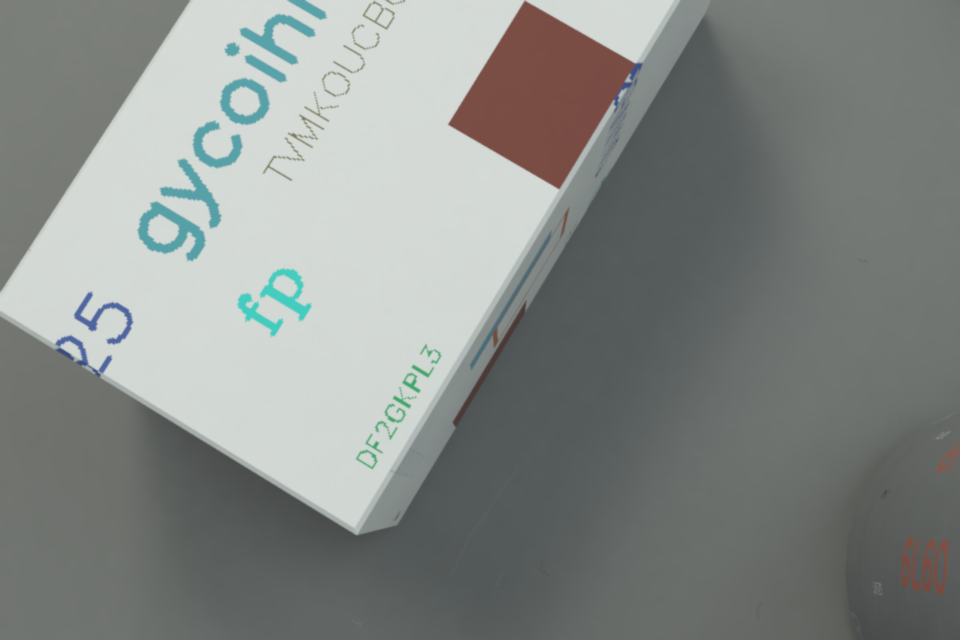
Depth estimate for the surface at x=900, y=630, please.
24.4 cm

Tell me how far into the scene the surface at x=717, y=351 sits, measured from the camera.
29.2 cm

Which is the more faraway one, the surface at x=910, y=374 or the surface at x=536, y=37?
The surface at x=910, y=374

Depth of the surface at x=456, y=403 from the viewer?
25.1 cm

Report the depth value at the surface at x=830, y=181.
29.6 cm

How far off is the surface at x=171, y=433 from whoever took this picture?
29.1 cm

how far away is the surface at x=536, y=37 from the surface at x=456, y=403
7.1 cm

